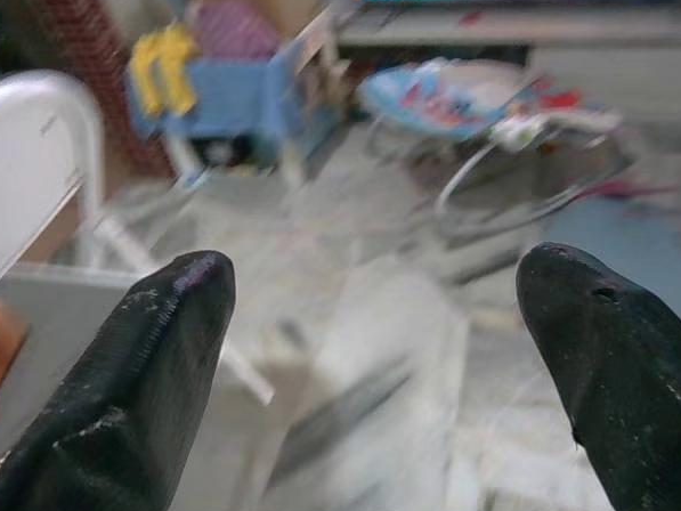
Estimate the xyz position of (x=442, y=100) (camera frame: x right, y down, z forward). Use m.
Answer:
(0.271, -0.413, 1.228)

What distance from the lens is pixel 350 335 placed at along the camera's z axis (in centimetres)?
103.4

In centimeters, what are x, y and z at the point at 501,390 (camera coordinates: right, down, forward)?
(31.5, 26.6, 90.2)

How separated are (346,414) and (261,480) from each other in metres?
0.194

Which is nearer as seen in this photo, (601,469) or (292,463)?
(601,469)

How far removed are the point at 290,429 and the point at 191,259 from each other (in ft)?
2.904

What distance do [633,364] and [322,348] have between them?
3.218ft

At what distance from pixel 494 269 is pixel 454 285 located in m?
0.109

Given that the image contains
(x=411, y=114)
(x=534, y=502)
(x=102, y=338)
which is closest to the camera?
(x=102, y=338)

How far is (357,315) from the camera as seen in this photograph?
42.19 inches

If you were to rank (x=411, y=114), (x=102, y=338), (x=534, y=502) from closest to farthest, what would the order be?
(x=102, y=338), (x=534, y=502), (x=411, y=114)

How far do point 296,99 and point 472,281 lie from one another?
2.233 feet

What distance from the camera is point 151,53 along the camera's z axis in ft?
4.174

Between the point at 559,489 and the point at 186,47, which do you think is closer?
the point at 559,489

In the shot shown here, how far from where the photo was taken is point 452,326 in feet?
3.323

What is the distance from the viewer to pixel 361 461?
85.2 cm

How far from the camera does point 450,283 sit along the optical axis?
1098mm

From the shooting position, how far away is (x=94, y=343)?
0.065m

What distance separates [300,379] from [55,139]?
2.185 ft

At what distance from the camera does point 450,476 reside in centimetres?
81.3

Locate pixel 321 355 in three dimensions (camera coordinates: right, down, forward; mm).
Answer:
(-42, 217, 1012)

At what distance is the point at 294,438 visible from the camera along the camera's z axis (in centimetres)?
89.6

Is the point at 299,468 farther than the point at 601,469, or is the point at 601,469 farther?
the point at 299,468
